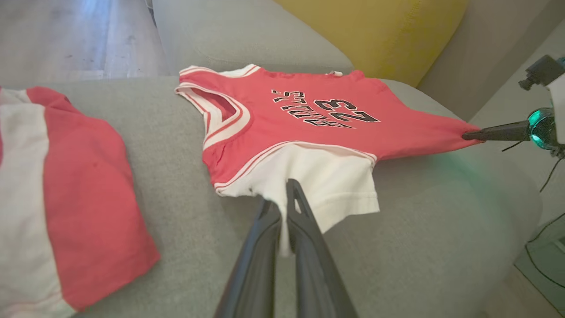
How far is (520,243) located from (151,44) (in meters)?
1.632

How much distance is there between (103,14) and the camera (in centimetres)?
131.7

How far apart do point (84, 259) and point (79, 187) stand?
0.172 feet

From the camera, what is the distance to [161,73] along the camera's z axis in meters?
1.017

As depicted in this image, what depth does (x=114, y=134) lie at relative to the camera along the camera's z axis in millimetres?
204

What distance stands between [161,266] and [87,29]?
162.5 centimetres

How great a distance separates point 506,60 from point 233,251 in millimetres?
1063

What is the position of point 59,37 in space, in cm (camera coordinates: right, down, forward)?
(-113.5, -66.9, 101.9)

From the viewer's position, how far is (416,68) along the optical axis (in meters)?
0.815

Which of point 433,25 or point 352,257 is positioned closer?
point 352,257

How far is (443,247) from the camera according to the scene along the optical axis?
26.0cm

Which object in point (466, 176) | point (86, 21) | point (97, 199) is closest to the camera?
point (97, 199)

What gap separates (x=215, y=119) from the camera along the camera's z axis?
270 millimetres

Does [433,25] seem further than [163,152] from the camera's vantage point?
Yes

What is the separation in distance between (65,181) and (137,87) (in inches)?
8.06

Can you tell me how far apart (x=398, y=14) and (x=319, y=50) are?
0.264m

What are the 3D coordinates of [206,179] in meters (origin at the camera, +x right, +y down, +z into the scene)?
(-0.077, 0.011, 0.220)

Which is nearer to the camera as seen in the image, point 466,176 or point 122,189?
point 122,189

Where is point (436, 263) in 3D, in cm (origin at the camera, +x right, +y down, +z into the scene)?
(17.7, 10.9, 24.2)

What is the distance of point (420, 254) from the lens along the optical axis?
242 millimetres

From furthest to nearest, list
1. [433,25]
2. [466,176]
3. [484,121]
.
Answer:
[484,121] > [433,25] > [466,176]

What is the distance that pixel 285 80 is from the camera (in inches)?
16.15

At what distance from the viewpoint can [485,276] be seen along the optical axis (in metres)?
0.257
